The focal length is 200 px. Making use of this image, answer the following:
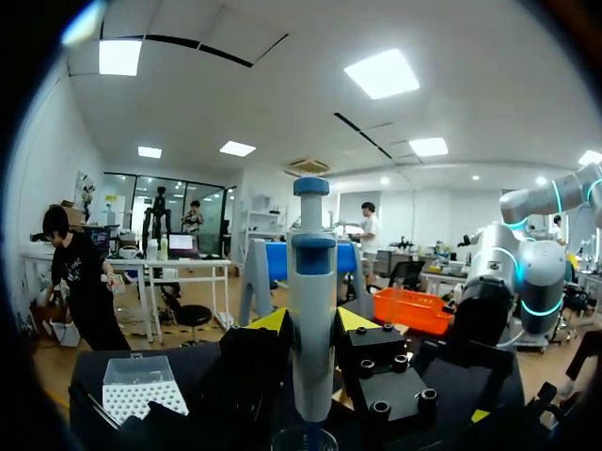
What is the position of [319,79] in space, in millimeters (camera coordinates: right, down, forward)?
(90, -1637, 1624)

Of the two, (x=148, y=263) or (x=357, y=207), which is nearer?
(x=148, y=263)

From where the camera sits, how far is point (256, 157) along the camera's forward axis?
3.97 meters

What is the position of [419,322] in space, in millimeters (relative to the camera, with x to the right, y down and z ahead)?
(346, 281, 529)

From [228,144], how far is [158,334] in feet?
10.60

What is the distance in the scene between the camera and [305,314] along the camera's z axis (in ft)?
0.28

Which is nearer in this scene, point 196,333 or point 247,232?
point 196,333

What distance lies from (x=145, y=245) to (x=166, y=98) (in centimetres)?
207.7

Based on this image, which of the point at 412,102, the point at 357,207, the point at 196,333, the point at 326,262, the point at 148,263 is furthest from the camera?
the point at 357,207

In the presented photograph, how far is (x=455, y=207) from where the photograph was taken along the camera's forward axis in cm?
402.4

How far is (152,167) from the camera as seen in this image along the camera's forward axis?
157.81 inches

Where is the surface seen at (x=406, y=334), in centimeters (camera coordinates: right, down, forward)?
(29.5, 30.7, 50.9)

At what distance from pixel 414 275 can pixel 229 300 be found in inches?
100.51

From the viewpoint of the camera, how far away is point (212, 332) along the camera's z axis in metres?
1.65

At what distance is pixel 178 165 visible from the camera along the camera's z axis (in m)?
4.24

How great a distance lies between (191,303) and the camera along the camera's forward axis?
2.24 meters

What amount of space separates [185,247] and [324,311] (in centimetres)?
201.2

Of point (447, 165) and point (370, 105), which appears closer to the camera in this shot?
point (370, 105)

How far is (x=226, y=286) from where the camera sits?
1.71 meters

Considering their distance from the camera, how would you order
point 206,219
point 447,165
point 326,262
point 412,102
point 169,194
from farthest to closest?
point 206,219, point 169,194, point 447,165, point 412,102, point 326,262

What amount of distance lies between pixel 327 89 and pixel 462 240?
4434 millimetres

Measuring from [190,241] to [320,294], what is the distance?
6.739 feet

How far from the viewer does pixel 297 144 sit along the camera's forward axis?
3.31 metres
